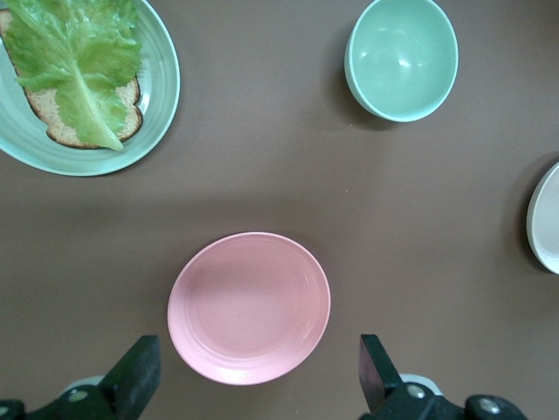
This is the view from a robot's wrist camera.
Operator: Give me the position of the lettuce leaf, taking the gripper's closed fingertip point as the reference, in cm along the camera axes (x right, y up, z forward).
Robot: [-18.0, 21.6, 14.6]
